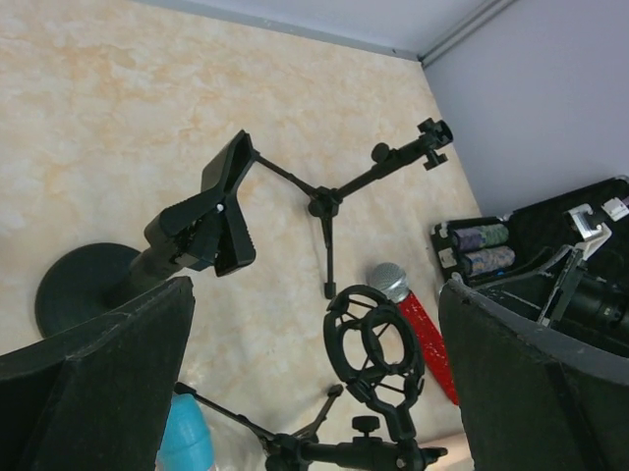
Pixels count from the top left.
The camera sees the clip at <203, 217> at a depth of 21 cm.
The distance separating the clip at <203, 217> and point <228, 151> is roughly 4 cm.
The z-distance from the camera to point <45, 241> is 36 cm.
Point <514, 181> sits 87 cm from the camera.
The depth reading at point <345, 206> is 61 cm.
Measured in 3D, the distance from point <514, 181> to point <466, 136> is 14 cm.
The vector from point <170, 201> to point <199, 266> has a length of 26 cm.
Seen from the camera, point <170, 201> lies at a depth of 45 cm.
